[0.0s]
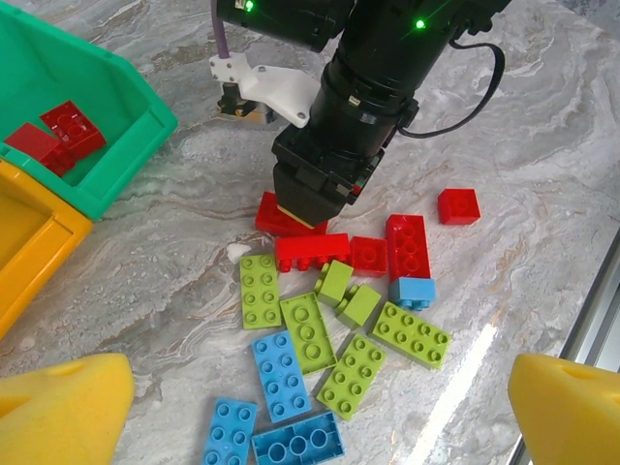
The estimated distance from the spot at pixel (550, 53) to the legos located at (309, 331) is 492 mm.
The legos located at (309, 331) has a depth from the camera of 324 mm.
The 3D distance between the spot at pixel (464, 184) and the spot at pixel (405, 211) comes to 79 mm.
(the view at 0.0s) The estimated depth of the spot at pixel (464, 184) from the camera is 408 mm.
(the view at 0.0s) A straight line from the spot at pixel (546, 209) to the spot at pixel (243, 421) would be 370 mm long.
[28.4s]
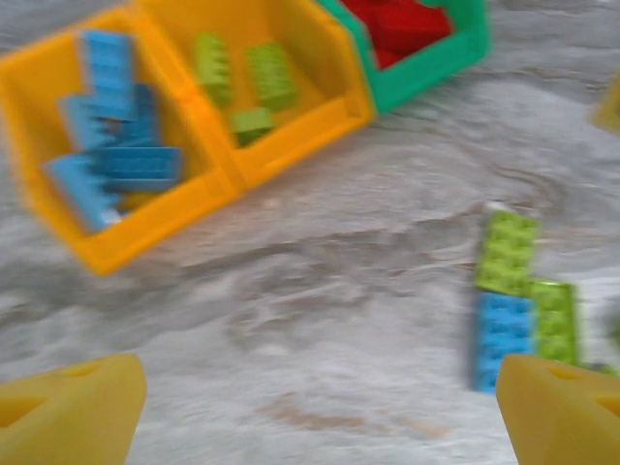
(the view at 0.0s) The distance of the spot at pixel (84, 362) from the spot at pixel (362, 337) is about 266 mm.
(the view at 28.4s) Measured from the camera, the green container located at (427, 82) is 306 mm away.
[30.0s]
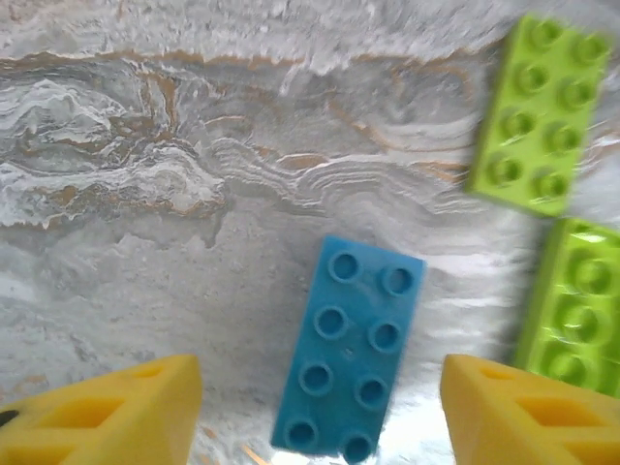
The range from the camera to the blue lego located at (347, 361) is 108 mm.
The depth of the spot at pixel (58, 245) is 127 mm.
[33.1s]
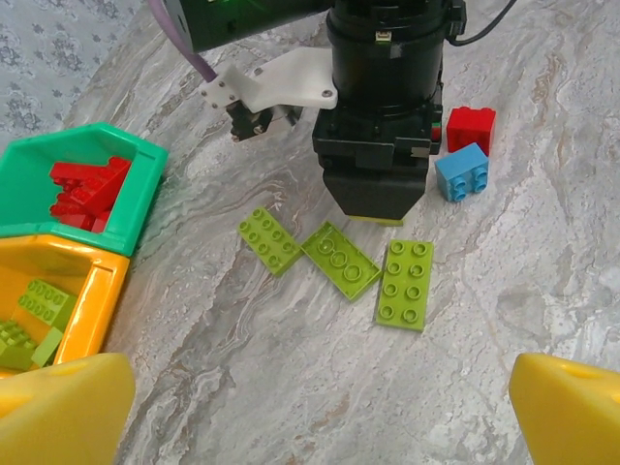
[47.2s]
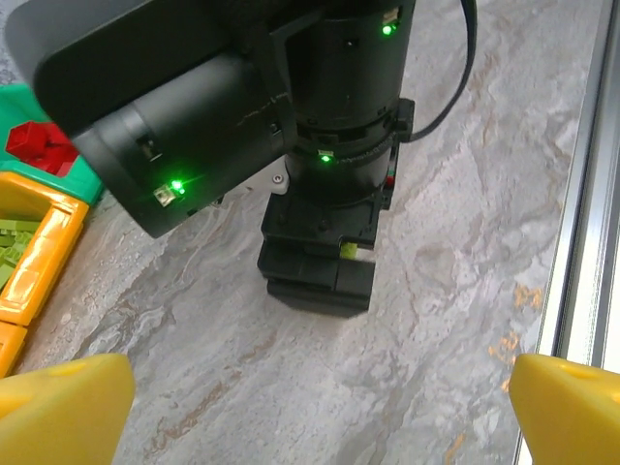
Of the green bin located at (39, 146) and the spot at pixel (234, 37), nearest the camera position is the spot at pixel (234, 37).
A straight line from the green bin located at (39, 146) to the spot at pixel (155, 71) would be 414 mm long.
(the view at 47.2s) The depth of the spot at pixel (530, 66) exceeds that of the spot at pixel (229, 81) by 227 mm.
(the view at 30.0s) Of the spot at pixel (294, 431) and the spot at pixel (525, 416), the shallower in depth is the spot at pixel (525, 416).
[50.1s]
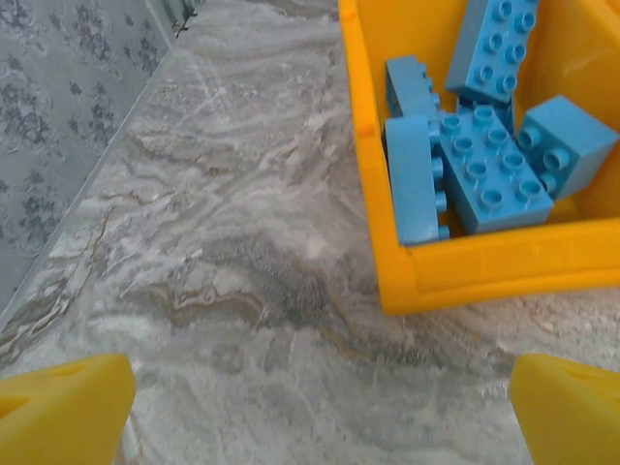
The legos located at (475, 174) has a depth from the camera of 165 mm.
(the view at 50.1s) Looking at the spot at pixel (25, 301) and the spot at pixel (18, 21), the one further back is the spot at pixel (18, 21).
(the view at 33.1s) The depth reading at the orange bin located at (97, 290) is 326 mm.
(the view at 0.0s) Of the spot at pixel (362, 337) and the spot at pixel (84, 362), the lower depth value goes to the spot at pixel (84, 362).
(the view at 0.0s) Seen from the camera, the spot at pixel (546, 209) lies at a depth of 410 mm.
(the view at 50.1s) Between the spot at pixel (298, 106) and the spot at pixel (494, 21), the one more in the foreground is the spot at pixel (494, 21).
